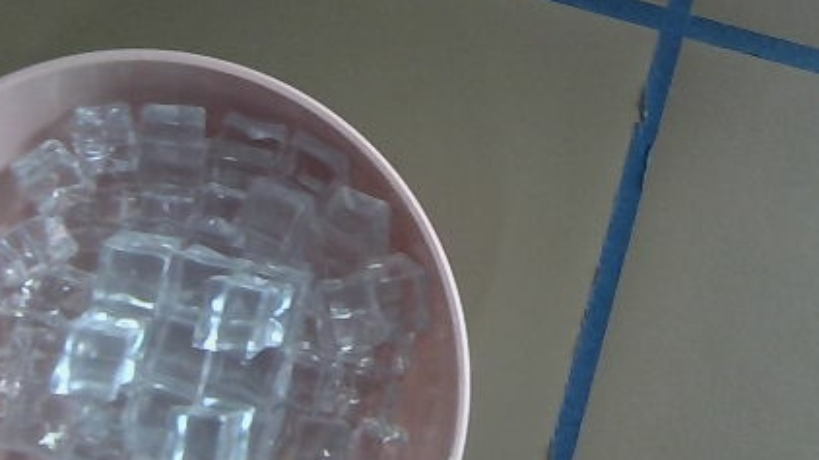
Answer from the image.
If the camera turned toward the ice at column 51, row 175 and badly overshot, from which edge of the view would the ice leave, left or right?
right
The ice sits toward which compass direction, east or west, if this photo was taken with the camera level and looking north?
west
